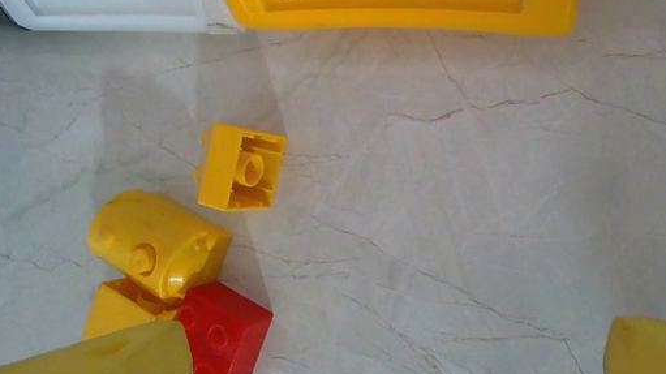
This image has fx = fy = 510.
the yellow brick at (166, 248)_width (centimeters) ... 4
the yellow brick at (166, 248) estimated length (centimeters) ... 6
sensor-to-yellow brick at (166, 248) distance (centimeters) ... 20
